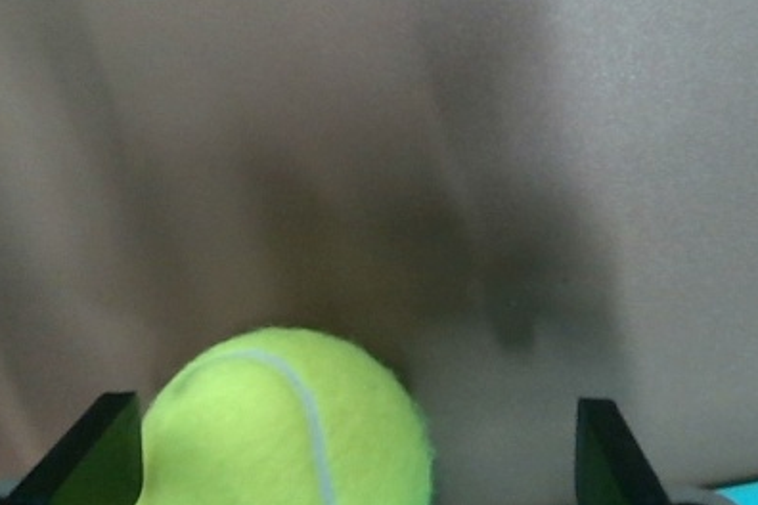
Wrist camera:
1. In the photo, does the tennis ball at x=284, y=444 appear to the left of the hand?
yes
